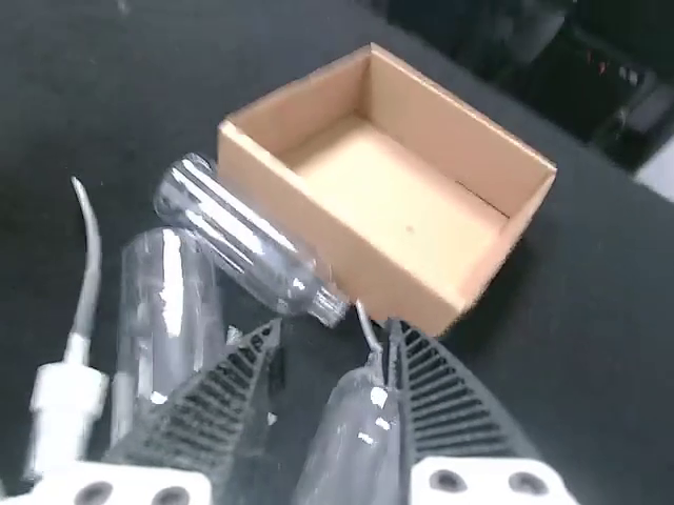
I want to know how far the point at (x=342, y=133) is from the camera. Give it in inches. 12.9
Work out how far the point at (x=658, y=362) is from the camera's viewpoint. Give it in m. 0.284
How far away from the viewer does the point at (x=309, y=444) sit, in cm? 21.0
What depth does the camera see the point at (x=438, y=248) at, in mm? 291
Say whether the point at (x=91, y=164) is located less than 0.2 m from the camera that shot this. no
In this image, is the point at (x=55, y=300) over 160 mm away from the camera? yes
